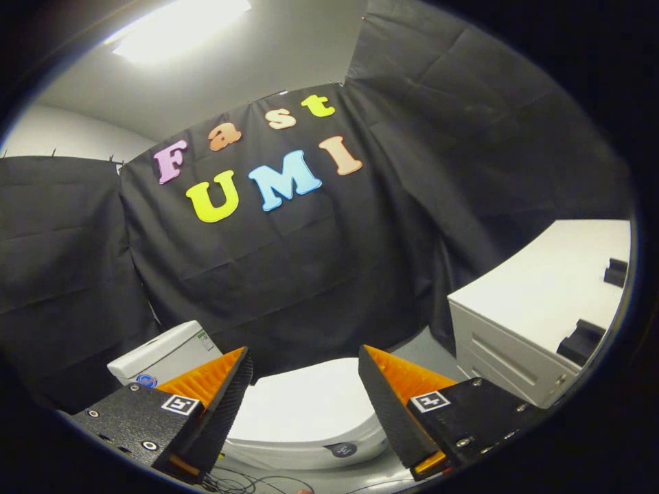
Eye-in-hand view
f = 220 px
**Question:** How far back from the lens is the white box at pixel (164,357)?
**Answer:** Approximately 37.7 centimetres.

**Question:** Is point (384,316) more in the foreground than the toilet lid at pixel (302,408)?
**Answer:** nope

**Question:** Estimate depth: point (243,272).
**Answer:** Looks like 119.0 centimetres.

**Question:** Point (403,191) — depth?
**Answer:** I'd say 117.8 centimetres.

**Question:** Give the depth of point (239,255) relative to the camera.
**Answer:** The camera is 119.0 centimetres from point (239,255).

